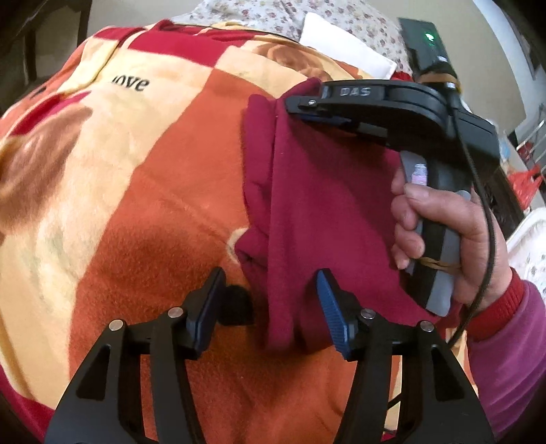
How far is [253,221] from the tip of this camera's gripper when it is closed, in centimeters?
4.0

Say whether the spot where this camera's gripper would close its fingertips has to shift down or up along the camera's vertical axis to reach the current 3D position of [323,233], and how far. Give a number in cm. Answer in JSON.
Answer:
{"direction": "up", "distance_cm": 2.8}

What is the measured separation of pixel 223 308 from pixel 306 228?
7.2 centimetres

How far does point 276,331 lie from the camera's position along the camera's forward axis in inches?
4.23

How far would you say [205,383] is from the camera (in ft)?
0.285

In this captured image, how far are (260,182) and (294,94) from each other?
3.73 inches

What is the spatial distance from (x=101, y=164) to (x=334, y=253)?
6.70 inches

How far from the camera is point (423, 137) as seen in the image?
89 mm

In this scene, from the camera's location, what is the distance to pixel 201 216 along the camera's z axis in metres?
0.128

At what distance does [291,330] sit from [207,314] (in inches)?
2.13

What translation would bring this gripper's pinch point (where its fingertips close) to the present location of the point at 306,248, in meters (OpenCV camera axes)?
(0.023, -0.019, 0.000)

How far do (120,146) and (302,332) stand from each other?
171 mm

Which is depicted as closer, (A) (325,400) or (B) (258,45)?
(A) (325,400)

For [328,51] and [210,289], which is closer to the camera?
[210,289]

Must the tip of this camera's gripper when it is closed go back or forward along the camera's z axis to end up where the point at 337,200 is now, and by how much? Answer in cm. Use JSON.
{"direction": "forward", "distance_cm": 2.7}

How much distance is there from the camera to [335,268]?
5.33 inches

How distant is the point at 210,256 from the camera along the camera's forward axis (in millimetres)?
122

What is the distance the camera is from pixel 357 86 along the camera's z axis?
0.099m

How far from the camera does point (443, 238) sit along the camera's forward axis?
0.098 metres

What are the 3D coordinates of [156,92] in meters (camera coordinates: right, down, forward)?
(-0.104, -0.120, 0.145)

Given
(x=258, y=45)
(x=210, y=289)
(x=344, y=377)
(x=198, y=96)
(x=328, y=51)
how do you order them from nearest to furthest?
(x=210, y=289) < (x=344, y=377) < (x=198, y=96) < (x=258, y=45) < (x=328, y=51)

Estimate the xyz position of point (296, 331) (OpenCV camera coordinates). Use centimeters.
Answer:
(1.6, 6.5, 11.4)

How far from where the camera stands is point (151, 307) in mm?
93

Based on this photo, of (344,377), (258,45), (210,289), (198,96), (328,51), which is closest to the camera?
(210,289)

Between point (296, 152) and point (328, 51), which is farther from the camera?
point (328, 51)

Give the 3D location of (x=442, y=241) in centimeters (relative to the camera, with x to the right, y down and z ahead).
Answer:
(10.8, 1.2, 9.8)

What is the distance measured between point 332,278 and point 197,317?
0.238 feet
